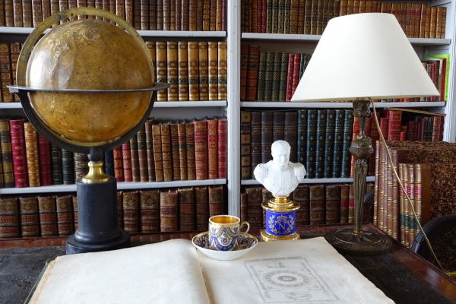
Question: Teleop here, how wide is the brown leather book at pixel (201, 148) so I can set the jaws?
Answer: 4.0cm

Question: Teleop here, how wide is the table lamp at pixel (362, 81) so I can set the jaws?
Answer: 28.4cm

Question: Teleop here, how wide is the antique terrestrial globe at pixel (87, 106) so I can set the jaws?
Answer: 29.6cm

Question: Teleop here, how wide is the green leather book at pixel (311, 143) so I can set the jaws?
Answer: 3.1cm

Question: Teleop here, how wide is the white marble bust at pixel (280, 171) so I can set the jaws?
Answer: 11.3cm

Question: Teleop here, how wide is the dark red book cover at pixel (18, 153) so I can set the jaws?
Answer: 3.9cm

